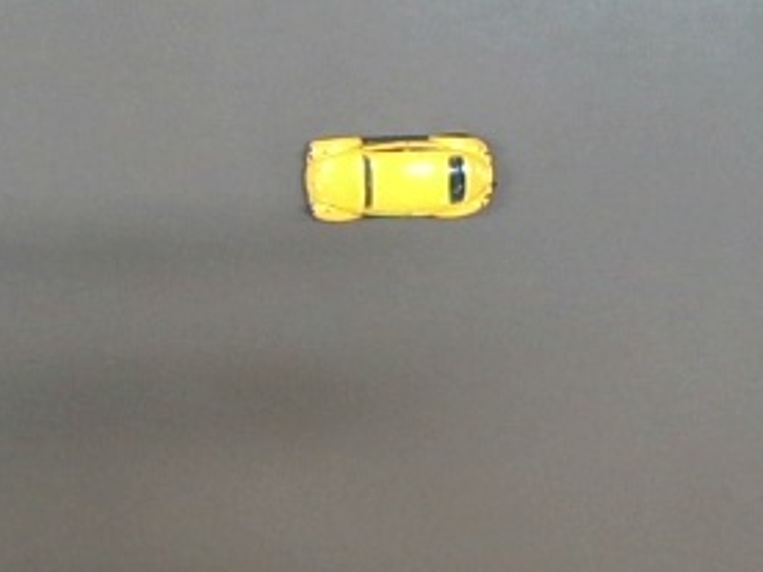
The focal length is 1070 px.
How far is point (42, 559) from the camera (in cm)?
68.2
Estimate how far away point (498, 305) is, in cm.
63.7
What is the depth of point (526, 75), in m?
0.614
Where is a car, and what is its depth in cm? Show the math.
Pixel: (396, 178)
Edge pixels: (305, 179), (496, 179)
Apparent span = 496 − 305 = 191 px
Physical span ≈ 10.5 cm
Depth = focal length × physical span / apparent span = 1070 × 10.5 / 191 = 58.8 cm
